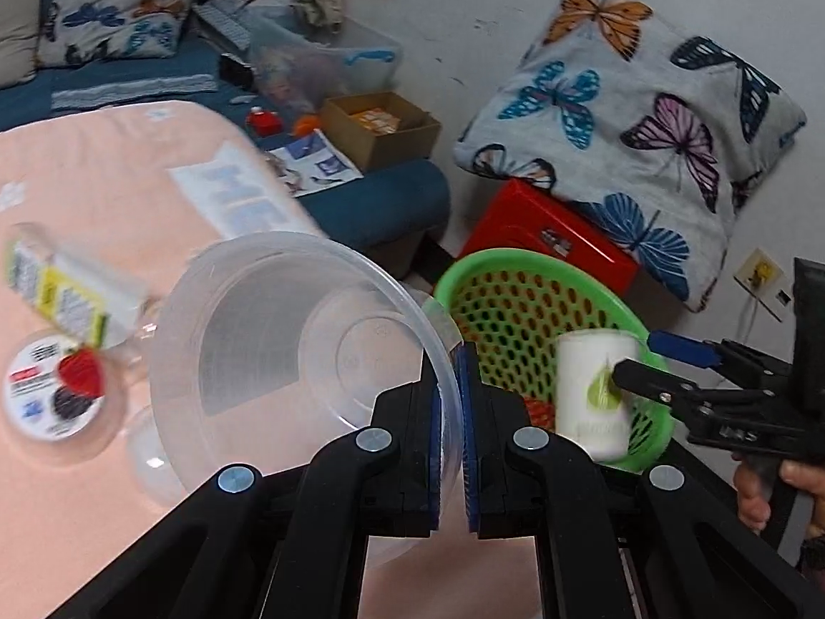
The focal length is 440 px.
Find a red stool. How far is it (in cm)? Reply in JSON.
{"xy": [521, 217], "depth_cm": 75.3}
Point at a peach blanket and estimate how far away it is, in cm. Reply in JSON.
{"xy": [442, 610], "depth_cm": 18.3}
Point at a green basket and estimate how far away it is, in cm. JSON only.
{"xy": [514, 300], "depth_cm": 52.1}
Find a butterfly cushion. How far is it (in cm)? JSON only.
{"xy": [641, 123], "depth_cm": 69.0}
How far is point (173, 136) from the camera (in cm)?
42.6
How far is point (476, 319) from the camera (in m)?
0.517
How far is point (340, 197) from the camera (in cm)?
96.4
